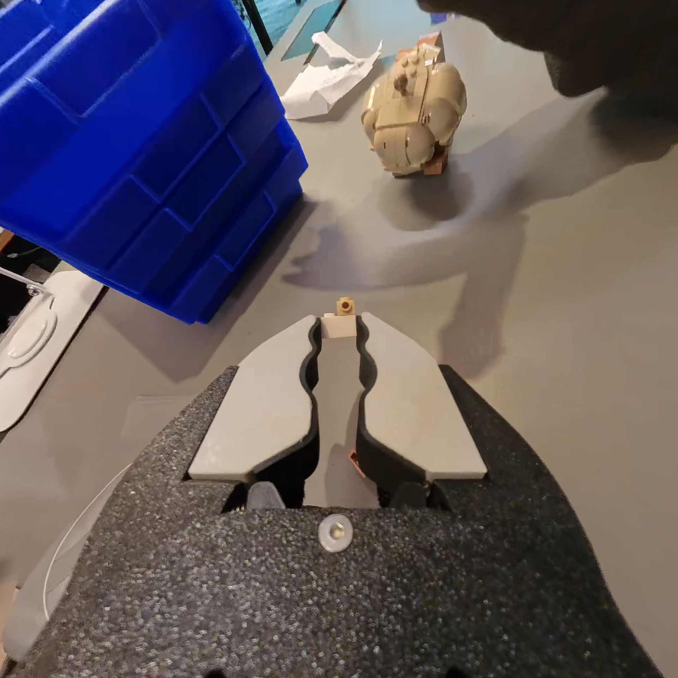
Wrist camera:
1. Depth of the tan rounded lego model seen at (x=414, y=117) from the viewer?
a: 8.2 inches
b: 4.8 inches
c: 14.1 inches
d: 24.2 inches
a
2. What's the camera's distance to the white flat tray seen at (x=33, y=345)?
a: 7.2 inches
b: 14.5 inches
b
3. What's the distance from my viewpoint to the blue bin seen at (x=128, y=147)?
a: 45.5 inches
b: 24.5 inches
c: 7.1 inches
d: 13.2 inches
c
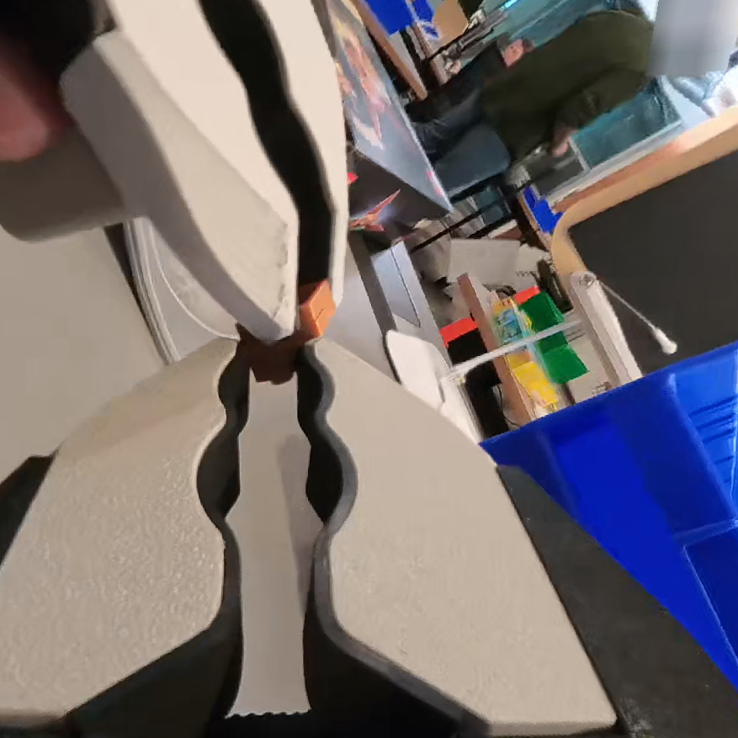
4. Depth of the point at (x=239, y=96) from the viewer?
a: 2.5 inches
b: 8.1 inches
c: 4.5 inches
c
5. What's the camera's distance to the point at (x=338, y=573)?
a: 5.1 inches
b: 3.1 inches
b
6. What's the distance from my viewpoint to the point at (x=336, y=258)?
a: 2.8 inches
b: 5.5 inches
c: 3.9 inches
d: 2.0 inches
b
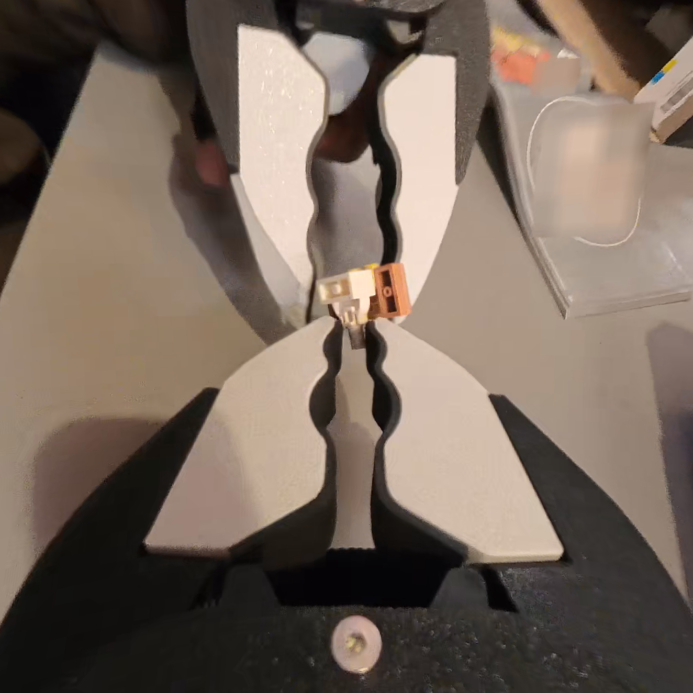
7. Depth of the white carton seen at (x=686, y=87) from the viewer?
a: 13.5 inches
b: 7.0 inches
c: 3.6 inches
a
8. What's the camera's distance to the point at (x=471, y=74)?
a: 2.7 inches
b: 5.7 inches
b
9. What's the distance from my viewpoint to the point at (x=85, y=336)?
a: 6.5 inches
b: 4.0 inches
a
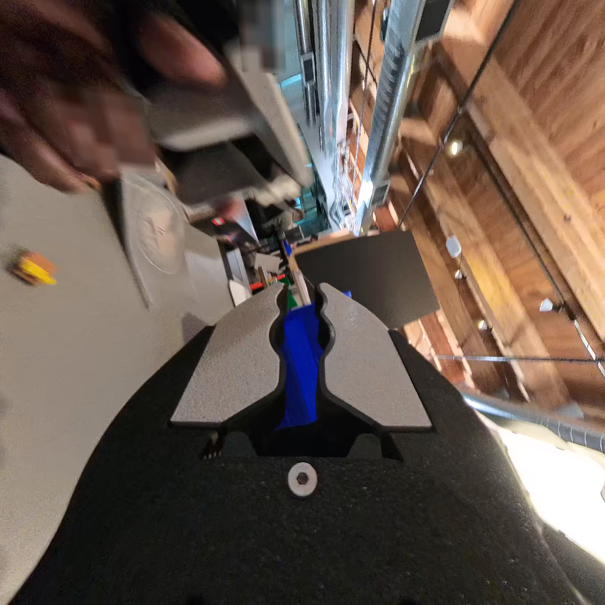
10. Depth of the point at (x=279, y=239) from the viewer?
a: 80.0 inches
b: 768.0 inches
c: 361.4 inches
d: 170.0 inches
d
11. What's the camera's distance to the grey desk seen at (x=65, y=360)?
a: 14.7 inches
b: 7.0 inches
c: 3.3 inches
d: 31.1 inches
b
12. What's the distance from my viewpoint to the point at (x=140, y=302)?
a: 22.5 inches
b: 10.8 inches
b
